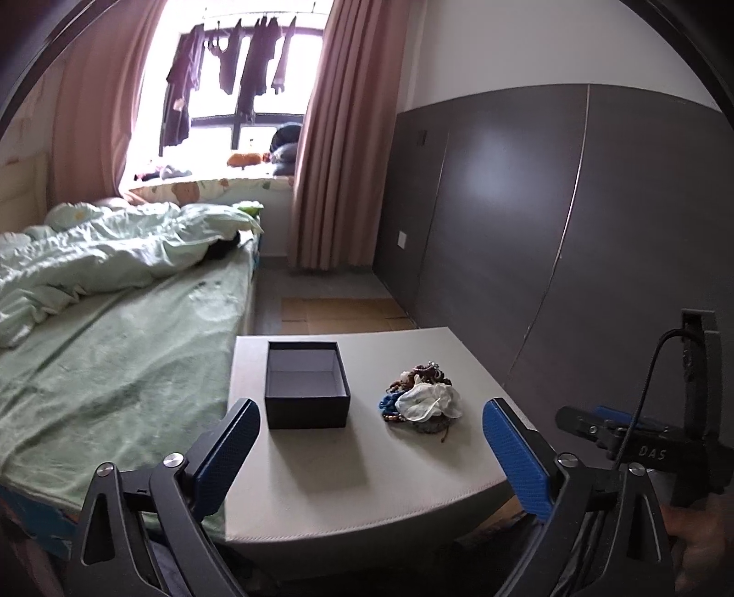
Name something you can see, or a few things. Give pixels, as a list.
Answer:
- matt dark cardboard-looking box (306, 390)

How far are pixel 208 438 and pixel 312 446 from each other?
0.261m

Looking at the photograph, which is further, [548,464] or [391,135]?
[391,135]

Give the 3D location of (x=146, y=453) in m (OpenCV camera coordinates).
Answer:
(-0.273, 0.163, 0.235)

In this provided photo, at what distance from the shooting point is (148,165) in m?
1.632

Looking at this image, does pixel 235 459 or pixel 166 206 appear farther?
pixel 166 206

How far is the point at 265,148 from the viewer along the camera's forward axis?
2151mm

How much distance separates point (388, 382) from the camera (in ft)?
1.445

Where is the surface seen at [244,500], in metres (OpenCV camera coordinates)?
(-0.131, 0.189, 0.231)

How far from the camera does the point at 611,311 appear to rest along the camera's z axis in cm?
49.6

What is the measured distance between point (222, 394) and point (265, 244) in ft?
5.355

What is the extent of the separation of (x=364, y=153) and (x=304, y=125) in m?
0.420

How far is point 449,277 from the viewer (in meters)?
1.182

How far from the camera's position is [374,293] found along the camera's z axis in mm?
1773

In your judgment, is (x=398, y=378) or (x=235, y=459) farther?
(x=398, y=378)

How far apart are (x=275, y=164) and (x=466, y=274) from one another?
1.489 m

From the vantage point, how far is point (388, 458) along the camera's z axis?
31.6cm

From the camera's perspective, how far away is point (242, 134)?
2053 mm
